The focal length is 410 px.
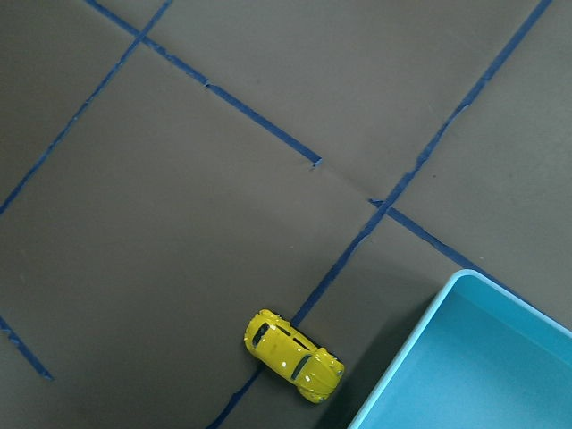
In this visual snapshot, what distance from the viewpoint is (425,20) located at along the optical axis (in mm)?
469

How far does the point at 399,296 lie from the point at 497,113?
218mm

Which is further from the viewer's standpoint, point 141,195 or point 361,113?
point 141,195

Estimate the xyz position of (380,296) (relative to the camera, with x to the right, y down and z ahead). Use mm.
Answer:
(95, 85, 423)

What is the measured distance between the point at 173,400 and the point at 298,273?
19.5 centimetres

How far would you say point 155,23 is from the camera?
55.3cm

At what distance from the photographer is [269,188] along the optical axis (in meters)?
0.473

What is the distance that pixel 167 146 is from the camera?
51.3 centimetres

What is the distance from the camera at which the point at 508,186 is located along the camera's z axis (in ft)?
1.366

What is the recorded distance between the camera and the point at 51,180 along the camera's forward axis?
54.2 centimetres

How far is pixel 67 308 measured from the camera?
1.644ft

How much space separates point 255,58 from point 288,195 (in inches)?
7.11

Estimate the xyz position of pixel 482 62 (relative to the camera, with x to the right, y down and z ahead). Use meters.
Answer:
(0.211, -0.163, 0.446)

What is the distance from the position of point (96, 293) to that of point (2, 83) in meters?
0.352

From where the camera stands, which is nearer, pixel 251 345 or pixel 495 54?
pixel 251 345

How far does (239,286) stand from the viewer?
0.458m

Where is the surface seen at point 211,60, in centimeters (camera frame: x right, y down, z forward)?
(-9.6, -19.3, 52.3)

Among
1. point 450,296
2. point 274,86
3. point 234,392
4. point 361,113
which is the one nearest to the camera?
point 450,296

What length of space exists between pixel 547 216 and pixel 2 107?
2.304ft

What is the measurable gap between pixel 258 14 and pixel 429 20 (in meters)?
0.206

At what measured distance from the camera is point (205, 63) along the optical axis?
0.524m

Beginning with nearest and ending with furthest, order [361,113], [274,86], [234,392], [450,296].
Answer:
[450,296], [234,392], [361,113], [274,86]

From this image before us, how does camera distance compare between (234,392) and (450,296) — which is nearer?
(450,296)
